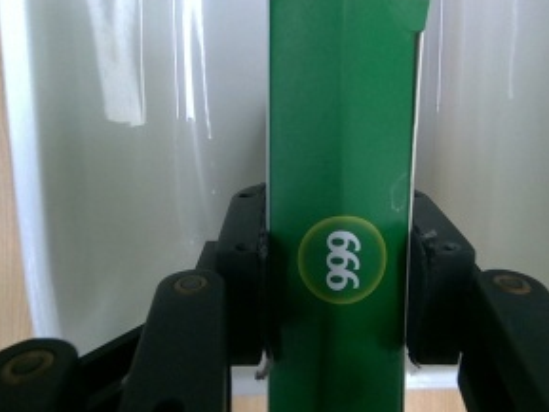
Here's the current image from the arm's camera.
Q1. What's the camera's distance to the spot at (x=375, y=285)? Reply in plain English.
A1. In this image, the depth of the spot at (x=375, y=285) is roughly 8.1 cm.

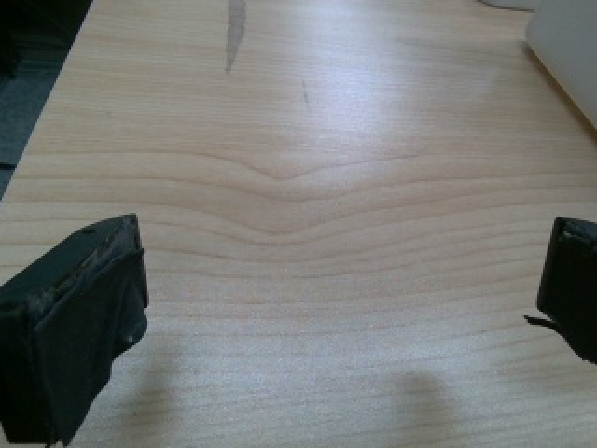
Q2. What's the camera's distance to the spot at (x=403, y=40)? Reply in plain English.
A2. In this image, the depth of the spot at (x=403, y=40) is roughly 25.3 cm.

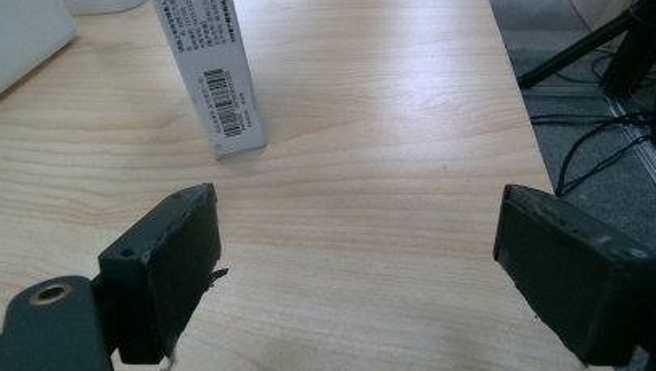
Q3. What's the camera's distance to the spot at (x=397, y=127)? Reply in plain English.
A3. In this image, the depth of the spot at (x=397, y=127) is roughly 18.9 cm.

